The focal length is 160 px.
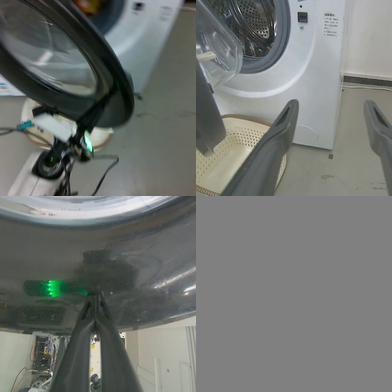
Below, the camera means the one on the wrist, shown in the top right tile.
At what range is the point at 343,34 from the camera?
0.34m

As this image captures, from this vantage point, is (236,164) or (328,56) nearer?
(328,56)

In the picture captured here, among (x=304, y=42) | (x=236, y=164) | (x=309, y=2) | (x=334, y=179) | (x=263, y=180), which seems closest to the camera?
(x=263, y=180)

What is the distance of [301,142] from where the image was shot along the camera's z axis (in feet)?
2.06

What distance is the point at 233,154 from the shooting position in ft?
2.21

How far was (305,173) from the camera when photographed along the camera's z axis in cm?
57.8

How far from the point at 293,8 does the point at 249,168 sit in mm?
375

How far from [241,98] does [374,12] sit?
2.349 ft

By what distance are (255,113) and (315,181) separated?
312mm

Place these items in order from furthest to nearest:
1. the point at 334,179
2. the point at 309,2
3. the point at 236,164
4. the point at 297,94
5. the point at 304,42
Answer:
1. the point at 236,164
2. the point at 334,179
3. the point at 297,94
4. the point at 304,42
5. the point at 309,2

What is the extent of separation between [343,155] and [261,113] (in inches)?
13.58

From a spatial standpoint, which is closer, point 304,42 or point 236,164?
point 304,42

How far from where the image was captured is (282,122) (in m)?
0.09

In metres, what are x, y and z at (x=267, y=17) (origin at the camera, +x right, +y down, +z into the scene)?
(-0.064, -0.200, 0.418)

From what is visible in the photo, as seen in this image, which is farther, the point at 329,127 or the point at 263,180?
the point at 329,127

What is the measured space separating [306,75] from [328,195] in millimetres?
388

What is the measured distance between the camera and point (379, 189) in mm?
492

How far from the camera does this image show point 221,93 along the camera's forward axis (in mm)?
599

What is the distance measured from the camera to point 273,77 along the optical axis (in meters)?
0.50

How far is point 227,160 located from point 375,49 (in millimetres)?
864

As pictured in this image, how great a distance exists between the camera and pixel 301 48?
41.6 centimetres

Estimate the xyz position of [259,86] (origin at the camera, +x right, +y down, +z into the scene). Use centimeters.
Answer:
(-10.5, -3.5, 54.0)

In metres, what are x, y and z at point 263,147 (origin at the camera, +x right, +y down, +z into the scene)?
(-0.013, 0.022, 0.077)
